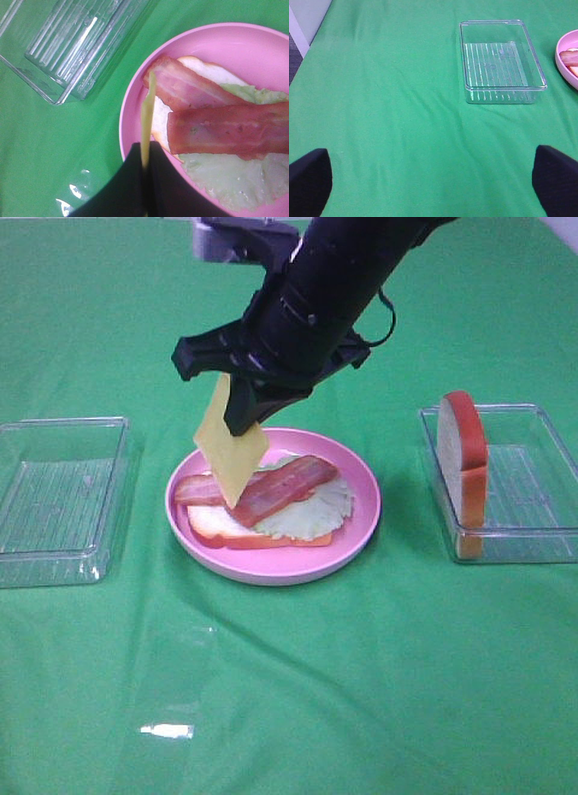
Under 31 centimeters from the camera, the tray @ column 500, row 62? No.
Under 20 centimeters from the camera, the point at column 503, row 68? No.
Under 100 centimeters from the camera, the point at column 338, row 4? Yes.
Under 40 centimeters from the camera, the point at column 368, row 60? No.
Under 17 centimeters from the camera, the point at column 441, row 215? No.
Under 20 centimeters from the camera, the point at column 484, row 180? No.
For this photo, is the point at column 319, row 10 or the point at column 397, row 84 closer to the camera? The point at column 397, row 84.
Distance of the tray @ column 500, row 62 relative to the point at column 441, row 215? 30.6 centimeters.
